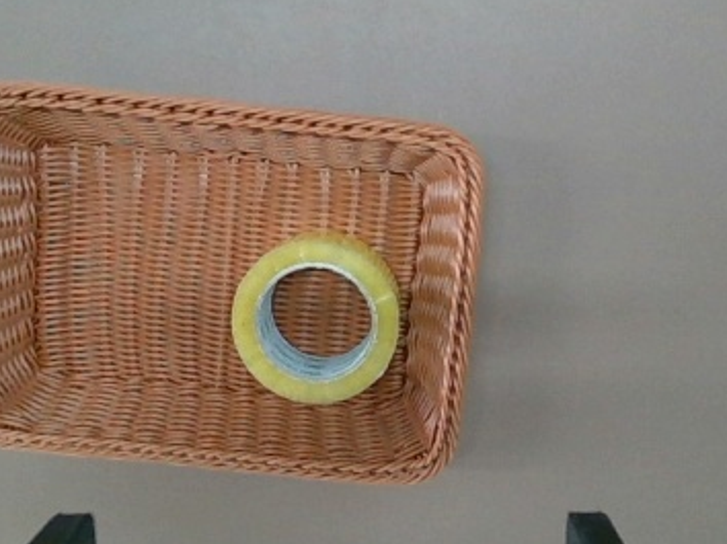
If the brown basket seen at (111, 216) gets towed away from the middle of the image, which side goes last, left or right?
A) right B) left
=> A)
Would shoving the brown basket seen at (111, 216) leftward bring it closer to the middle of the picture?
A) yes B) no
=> B)
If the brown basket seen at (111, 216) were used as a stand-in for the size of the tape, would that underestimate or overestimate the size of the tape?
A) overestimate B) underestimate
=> A)
